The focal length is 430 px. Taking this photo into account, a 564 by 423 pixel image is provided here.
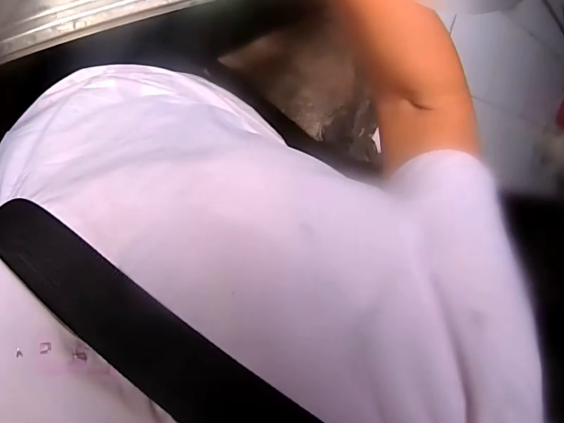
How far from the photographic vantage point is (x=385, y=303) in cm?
17.4

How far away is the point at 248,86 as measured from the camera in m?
0.87

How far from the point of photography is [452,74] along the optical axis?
0.903 feet

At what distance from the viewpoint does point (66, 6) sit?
1.025ft

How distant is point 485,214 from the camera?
0.23 meters

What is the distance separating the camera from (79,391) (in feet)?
0.41

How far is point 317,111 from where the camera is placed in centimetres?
65.6

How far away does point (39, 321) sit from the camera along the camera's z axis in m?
0.14
